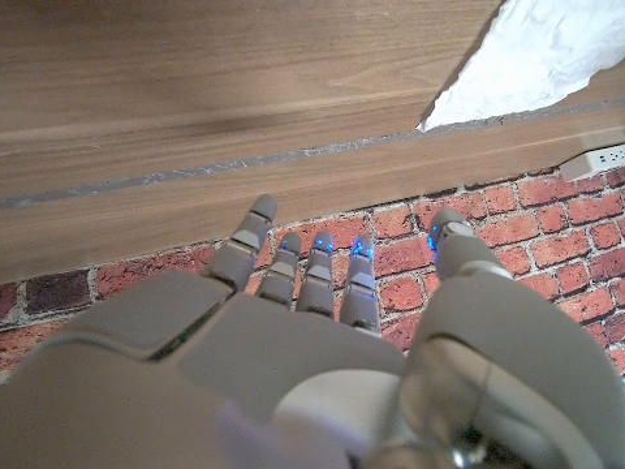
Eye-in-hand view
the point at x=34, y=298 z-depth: 501 mm
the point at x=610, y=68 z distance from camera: 287 mm
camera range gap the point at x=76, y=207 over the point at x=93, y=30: 167 mm
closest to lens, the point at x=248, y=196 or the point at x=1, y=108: the point at x=1, y=108
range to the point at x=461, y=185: 619 mm
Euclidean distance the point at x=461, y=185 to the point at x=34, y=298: 798 mm
